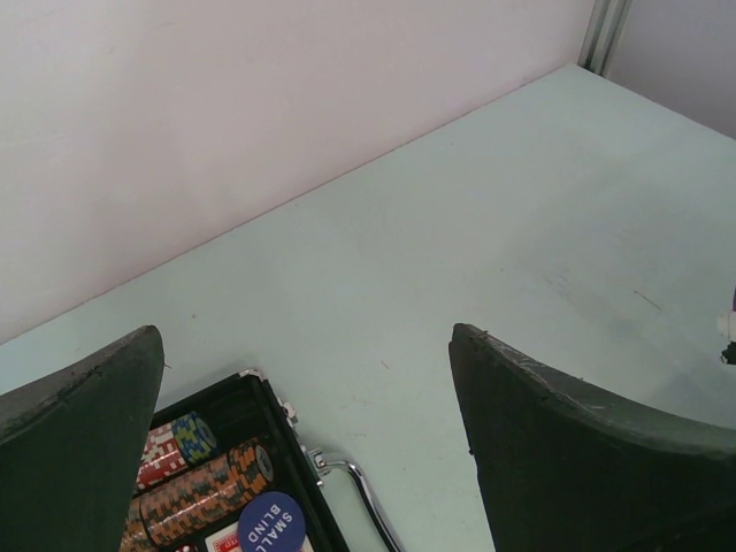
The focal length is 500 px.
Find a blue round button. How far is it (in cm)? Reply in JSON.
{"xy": [273, 518], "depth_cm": 34.0}
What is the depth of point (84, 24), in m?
0.372
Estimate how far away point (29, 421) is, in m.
0.080
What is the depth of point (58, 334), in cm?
50.8
